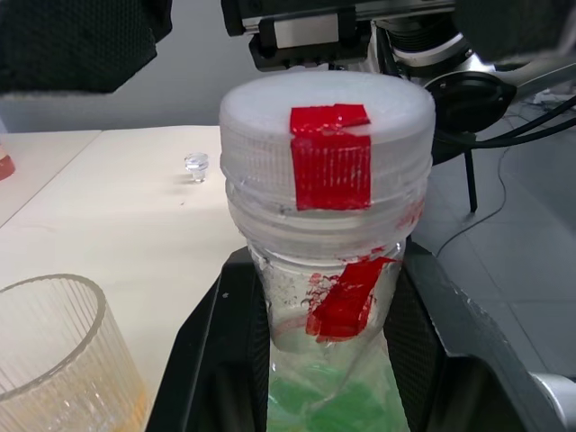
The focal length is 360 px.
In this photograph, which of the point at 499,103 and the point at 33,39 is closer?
the point at 33,39

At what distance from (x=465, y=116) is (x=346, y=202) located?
0.268 m

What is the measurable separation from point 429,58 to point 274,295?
249mm

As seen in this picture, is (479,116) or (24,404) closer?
(24,404)

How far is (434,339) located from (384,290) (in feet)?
0.046

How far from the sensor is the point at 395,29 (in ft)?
0.796

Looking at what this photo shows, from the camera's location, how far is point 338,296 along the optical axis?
0.214 feet

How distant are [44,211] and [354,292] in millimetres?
446

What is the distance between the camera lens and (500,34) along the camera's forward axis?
0.065 m

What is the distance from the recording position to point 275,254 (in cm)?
6.3

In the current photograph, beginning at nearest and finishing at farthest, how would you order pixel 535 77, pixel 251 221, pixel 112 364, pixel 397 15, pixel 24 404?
pixel 251 221 → pixel 397 15 → pixel 24 404 → pixel 112 364 → pixel 535 77

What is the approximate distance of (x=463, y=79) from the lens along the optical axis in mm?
260

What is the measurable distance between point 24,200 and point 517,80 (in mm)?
522

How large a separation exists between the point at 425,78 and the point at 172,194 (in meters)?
0.296

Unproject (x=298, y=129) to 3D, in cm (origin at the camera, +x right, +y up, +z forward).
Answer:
(0.2, 1.3, 5.4)

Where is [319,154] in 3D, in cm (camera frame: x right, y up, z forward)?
(0.5, 0.9, 5.3)

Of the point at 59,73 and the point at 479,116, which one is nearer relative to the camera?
the point at 59,73

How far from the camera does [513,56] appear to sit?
6.4cm

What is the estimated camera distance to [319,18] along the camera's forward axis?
10.3 centimetres

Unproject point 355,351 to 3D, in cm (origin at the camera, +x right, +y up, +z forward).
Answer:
(1.5, -3.1, 7.8)

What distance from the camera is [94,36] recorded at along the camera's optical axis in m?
0.076

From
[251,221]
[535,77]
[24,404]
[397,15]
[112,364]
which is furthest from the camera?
[535,77]

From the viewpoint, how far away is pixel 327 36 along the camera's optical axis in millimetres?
107
